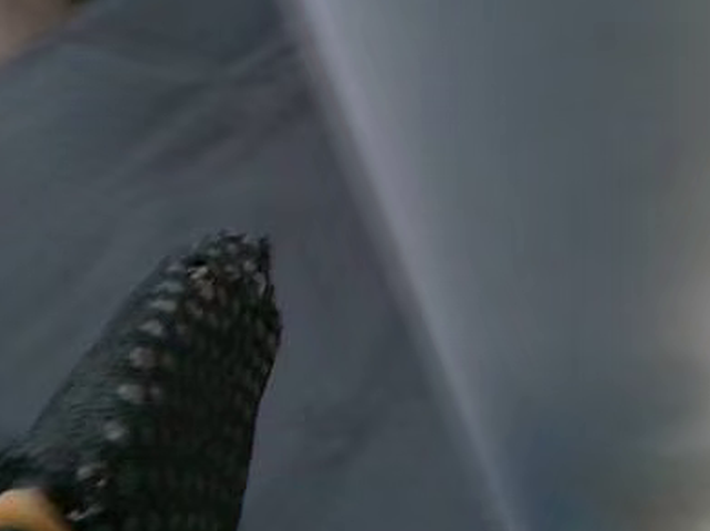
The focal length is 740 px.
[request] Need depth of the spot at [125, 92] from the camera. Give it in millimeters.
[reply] Approx. 370 millimeters
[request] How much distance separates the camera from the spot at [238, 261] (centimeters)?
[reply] Approx. 9.1 centimeters
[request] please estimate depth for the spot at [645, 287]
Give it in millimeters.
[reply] Approx. 59 millimeters
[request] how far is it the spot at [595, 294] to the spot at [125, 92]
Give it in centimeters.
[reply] Approx. 34.9 centimeters
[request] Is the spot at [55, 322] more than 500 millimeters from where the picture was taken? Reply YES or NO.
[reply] NO
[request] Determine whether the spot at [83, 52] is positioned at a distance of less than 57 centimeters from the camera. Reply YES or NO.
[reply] YES
